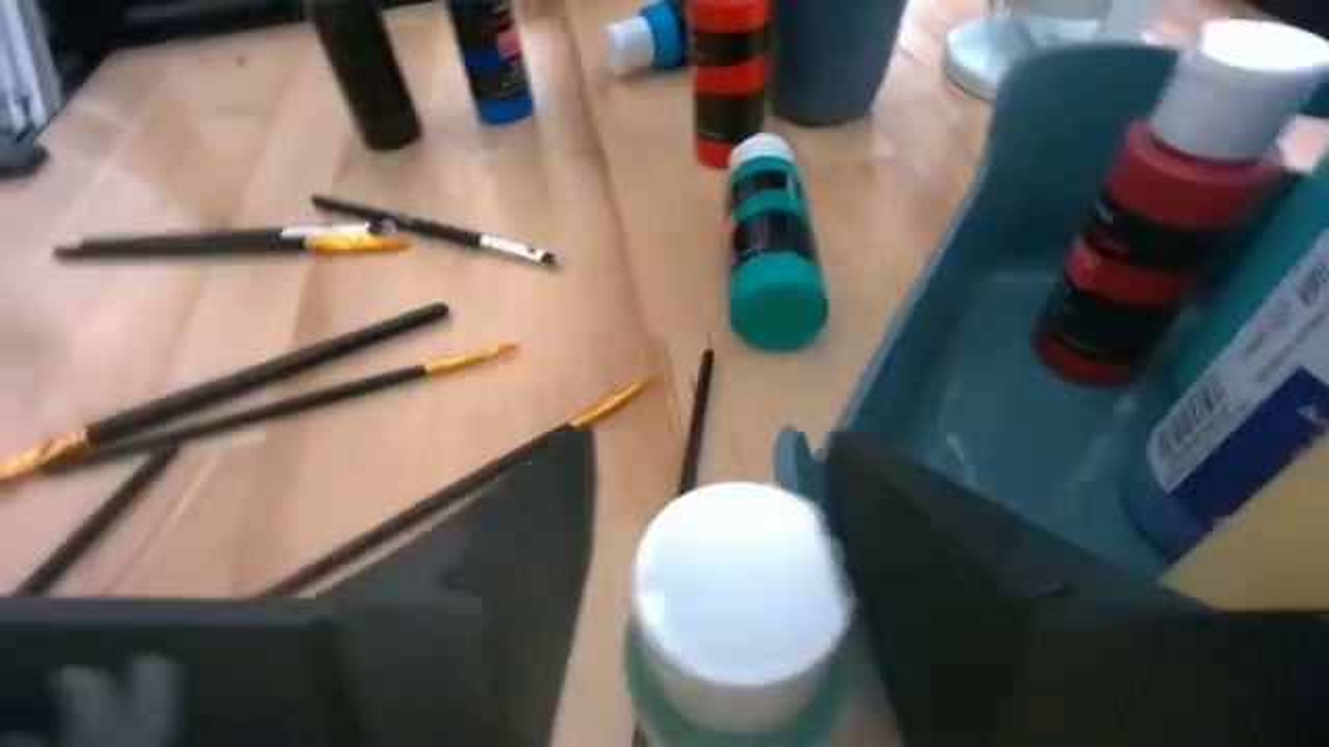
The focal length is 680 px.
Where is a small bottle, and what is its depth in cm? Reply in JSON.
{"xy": [366, 42], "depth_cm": 31.8}
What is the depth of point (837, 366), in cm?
23.1
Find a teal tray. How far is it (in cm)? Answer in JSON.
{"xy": [1031, 436], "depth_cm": 20.3}
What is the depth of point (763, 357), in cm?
23.6
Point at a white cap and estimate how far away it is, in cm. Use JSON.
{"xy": [1249, 73], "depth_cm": 13.9}
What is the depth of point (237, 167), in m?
0.361
